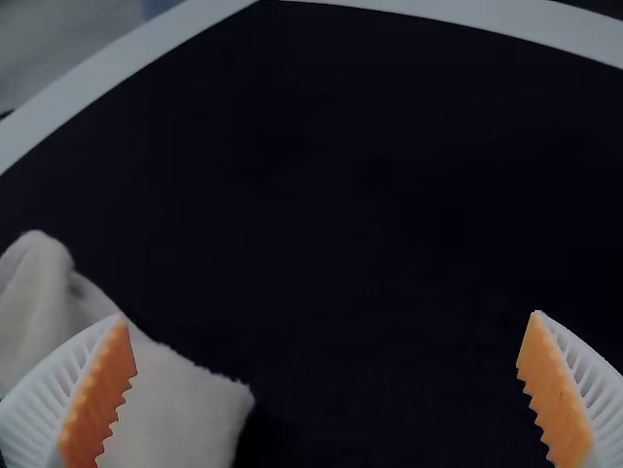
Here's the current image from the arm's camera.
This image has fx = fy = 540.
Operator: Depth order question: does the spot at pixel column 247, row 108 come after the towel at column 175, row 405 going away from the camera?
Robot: Yes
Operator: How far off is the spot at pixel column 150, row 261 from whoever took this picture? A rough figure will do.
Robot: Approx. 38 centimeters
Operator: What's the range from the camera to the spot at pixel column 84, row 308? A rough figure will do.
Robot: Approx. 32 centimeters
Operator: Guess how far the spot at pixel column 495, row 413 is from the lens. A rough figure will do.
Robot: Approx. 27 centimeters
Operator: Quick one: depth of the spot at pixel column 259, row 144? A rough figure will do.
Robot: Approx. 47 centimeters
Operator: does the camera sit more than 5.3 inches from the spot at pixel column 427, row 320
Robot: Yes
